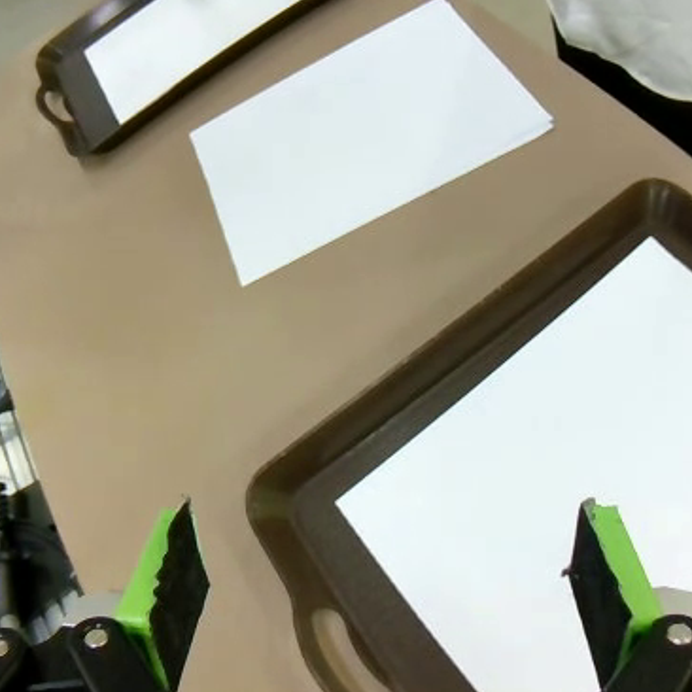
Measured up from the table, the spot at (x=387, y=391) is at 2 cm.
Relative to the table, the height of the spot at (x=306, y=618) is 3 cm.
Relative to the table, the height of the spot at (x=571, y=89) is 0 cm.
